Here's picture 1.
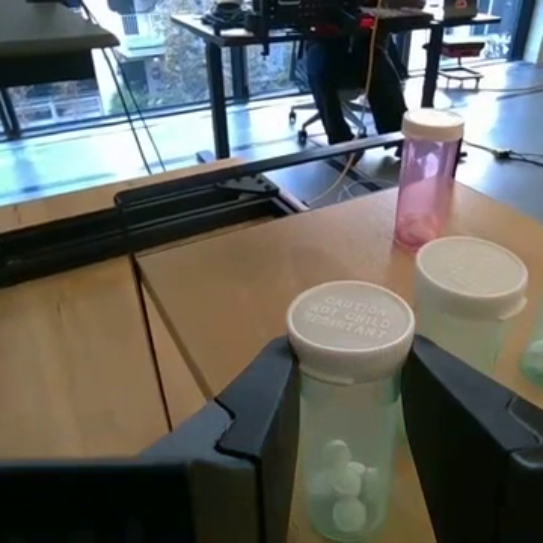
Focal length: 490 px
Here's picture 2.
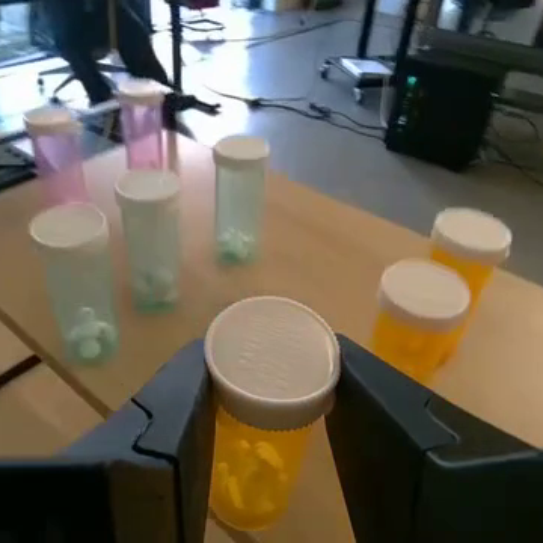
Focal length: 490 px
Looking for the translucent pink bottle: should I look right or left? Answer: Left
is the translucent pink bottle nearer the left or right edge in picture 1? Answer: Right
